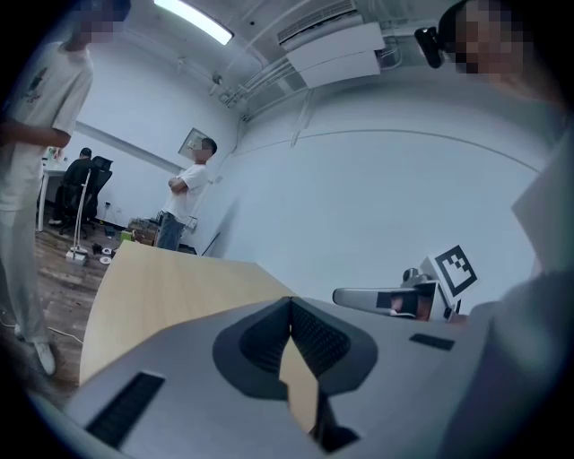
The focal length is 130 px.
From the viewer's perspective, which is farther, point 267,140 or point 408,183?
point 267,140

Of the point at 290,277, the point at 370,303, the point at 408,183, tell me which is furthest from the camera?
the point at 290,277

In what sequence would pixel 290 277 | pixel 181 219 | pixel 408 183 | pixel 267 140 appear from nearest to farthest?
pixel 408 183
pixel 290 277
pixel 181 219
pixel 267 140

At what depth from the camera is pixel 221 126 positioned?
2.194 m

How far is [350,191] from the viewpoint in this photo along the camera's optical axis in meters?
0.868

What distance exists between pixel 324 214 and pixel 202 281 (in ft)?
2.822

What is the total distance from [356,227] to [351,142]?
0.725 metres

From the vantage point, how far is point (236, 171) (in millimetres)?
2062

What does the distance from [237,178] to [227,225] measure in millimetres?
761

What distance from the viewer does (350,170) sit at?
90.0cm

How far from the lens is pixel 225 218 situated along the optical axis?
1829 millimetres

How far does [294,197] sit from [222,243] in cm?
117.1

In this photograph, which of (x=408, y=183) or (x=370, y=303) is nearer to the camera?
(x=370, y=303)

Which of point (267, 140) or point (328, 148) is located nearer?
point (328, 148)

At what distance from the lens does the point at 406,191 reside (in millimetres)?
640

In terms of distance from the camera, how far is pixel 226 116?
2.172 m

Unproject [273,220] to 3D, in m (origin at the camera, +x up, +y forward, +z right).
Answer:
(0.083, 1.228, -0.120)

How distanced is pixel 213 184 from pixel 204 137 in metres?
0.953

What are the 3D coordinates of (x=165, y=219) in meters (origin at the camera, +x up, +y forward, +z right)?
(0.105, 1.046, -1.171)

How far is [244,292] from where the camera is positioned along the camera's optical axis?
0.669 m

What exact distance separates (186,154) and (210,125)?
750 mm

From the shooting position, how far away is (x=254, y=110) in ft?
7.132

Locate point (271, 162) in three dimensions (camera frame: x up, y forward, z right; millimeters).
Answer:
(809, 1520, -190)
